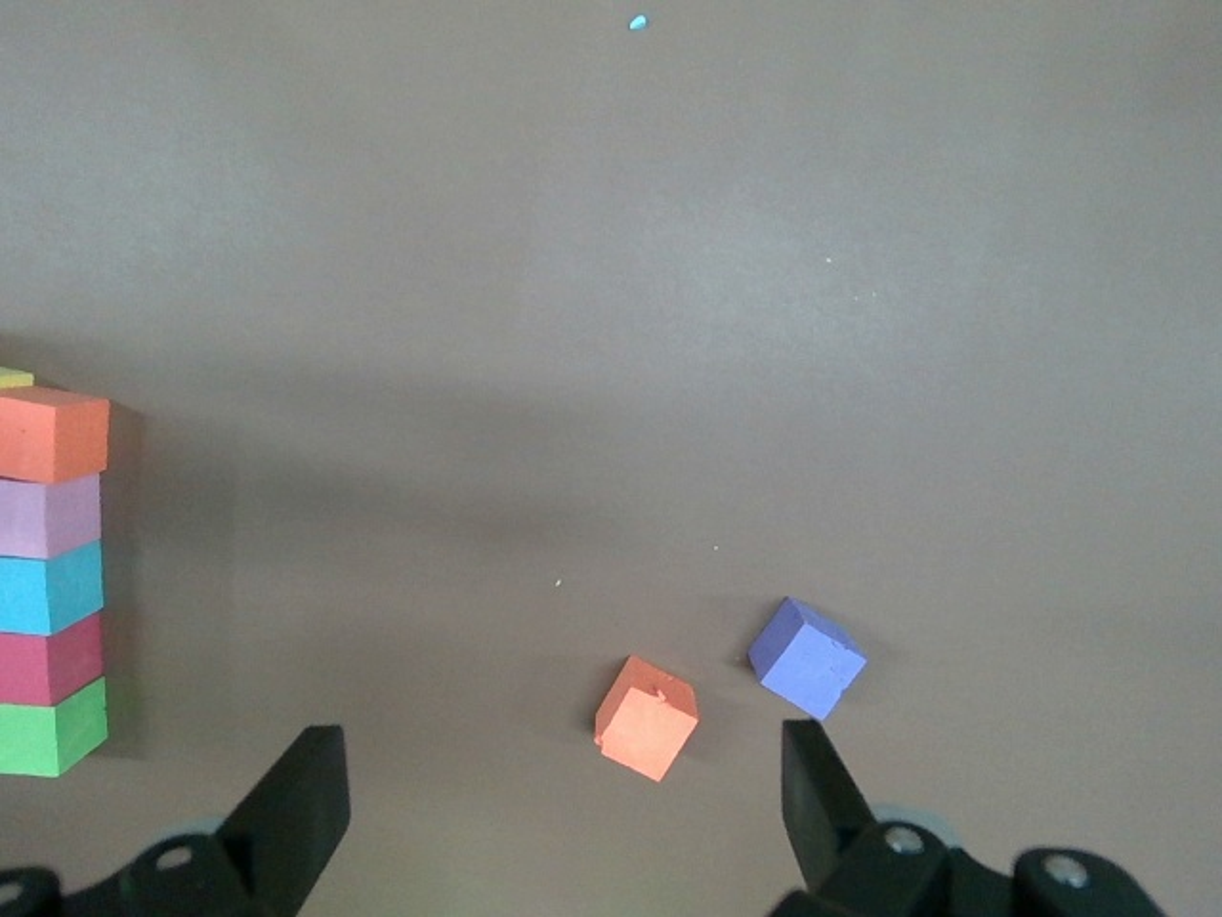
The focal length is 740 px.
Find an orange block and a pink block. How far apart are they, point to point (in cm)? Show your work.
Orange block: at (646, 717), depth ≈ 56.3 cm
Pink block: at (48, 520), depth ≈ 54.5 cm
Gap in the image plane ≈ 47.1 cm
Depth gap = 56.3 - 54.5 = 1.8 cm
Distance = sqrt(gap in the image plane^2 + depth gap^2) = sqrt(47.1^2 + 1.8^2) = 47.1 cm
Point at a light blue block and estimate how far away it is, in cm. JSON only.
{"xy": [52, 593], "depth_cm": 55.8}
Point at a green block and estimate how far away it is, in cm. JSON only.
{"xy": [44, 740], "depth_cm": 57.5}
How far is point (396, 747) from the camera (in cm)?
63.4
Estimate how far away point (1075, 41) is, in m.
0.525
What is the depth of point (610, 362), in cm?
57.3
